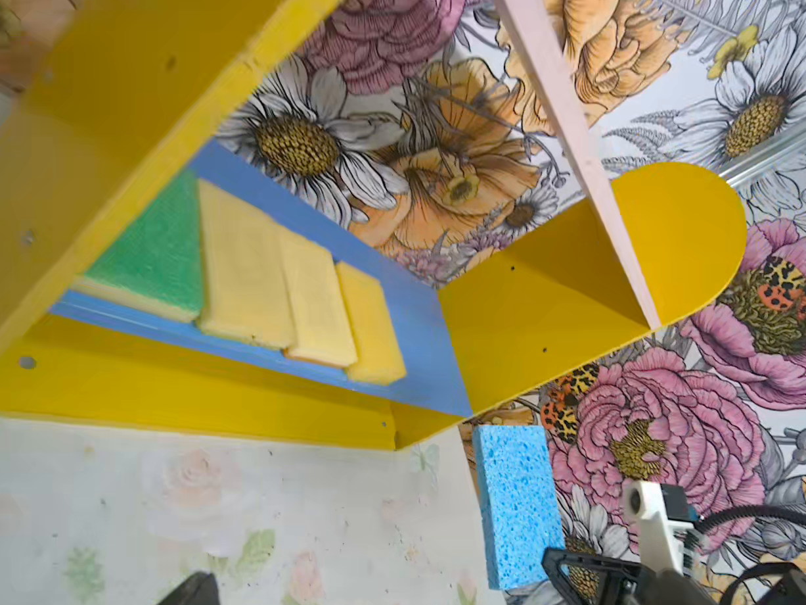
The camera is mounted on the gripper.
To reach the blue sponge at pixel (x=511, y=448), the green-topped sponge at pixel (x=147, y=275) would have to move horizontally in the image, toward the right.
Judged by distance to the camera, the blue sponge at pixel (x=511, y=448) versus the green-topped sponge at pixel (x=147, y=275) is farther.
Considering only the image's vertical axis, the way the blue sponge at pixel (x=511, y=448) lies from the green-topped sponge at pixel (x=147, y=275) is down.
